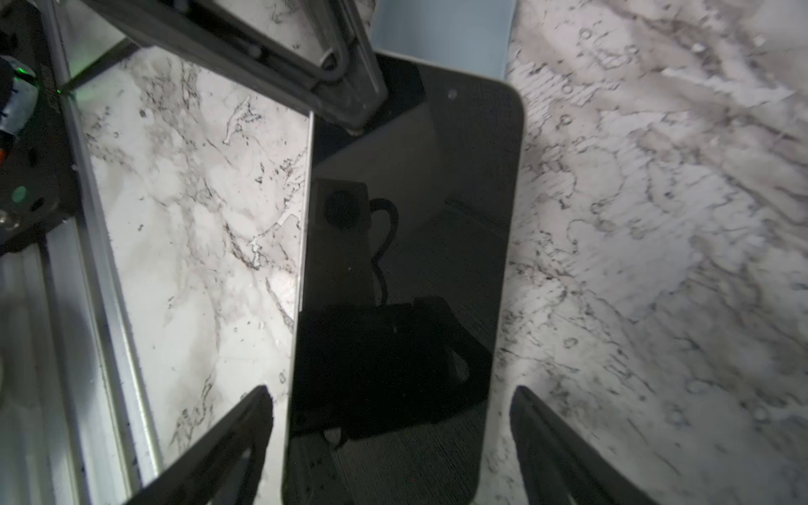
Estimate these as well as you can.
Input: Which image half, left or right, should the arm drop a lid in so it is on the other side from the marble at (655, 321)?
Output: left
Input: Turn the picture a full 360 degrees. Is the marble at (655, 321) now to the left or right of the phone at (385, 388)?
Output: right
